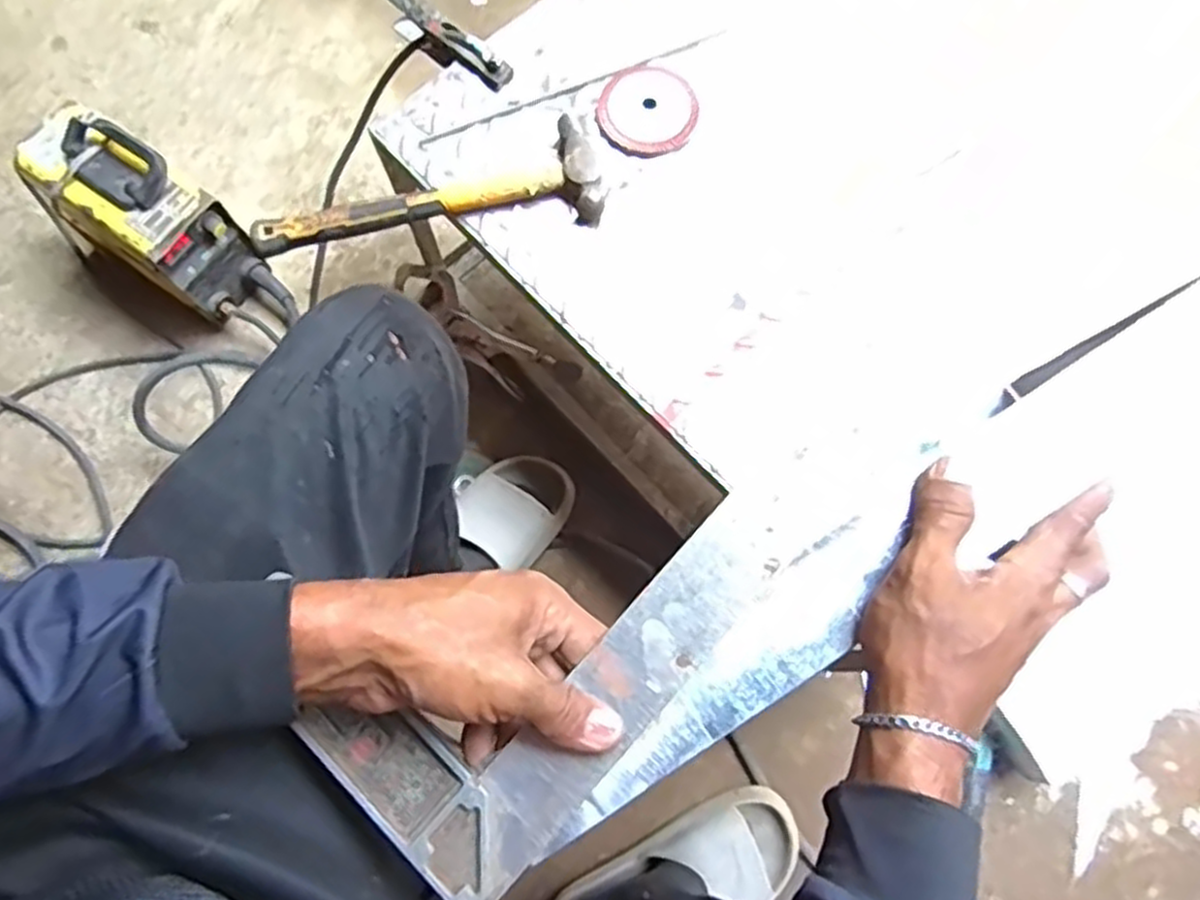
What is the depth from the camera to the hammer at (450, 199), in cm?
69.1
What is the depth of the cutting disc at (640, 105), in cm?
72.7
